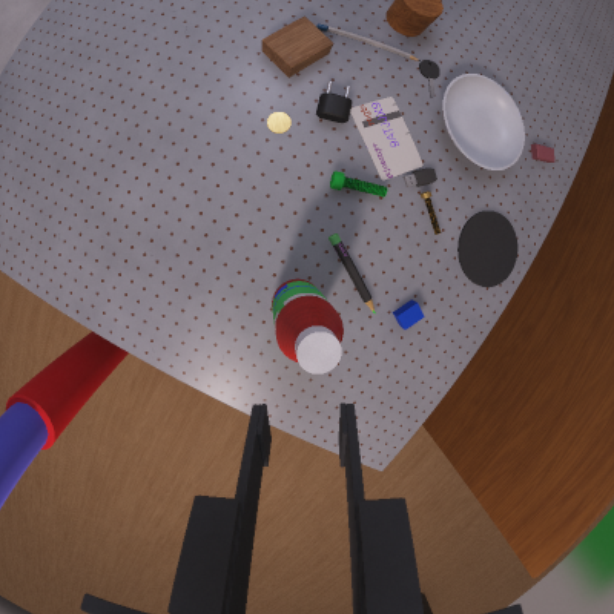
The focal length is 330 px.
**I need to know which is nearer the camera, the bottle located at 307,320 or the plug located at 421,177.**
The bottle.

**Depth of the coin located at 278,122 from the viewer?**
0.299 metres.

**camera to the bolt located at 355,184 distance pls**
0.314 metres.

